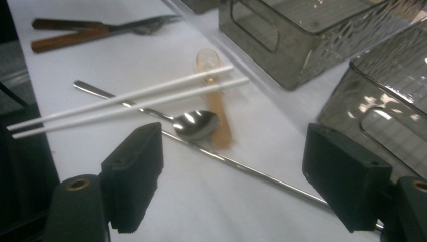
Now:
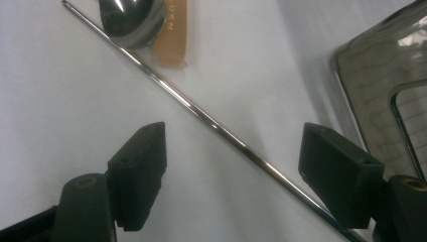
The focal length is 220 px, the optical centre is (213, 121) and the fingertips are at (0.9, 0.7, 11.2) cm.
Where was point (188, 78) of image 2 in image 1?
[235, 152]
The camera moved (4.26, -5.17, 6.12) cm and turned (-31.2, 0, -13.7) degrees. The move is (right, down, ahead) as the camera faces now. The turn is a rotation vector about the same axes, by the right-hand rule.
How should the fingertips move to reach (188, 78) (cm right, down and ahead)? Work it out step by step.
Match in image 1: (235, 152)
Lens distortion: small
With the camera's turn undone = (235, 152) rotated by (31.2, 0, 13.7) degrees = (243, 33)
Shift in x = 243 − 188 = 55 px
Pixels from centre = 243 − 213 = 30 px
Depth = (focal length × move right − pixels from centre × move ahead) ÷ shift = (220 × 4.26 − 30 × 6.12) ÷ 55 = (937.2 − 183.6) ÷ 55 = 753.6 ÷ 55 = 13.7 cm
Right of the camera = (x − centre x) × depth ÷ focal length = (188 − 213) × 13.7 ÷ 220 = -1.6 cm
Down from the camera = (y − centre y) × depth ÷ focal length = (78 − 121) × 13.7 ÷ 220 = -2.7 cm
From the fingertips = (right, down, depth) − fingertips = (-1.6, -2.7, 13.7) − (0.9, 0.7, 11.2) = (-2.5, -3.4, 2.5) cm
Between the fingers? no
